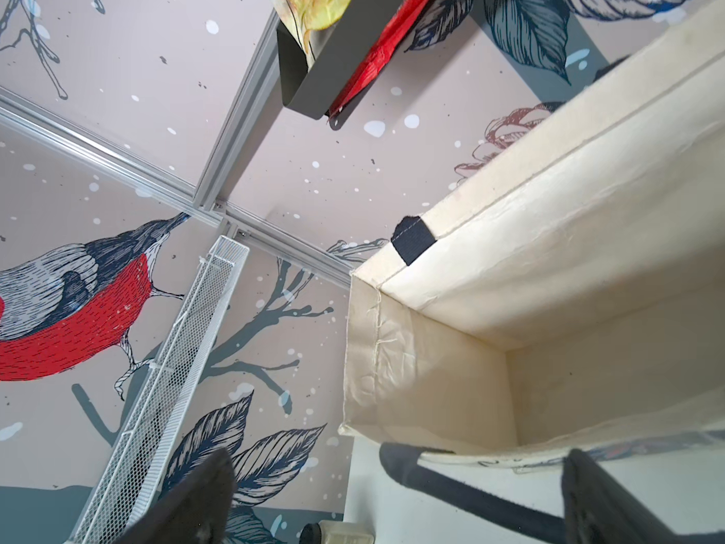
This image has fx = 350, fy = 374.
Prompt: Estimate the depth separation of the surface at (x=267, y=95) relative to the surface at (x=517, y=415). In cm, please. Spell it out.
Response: nine centimetres

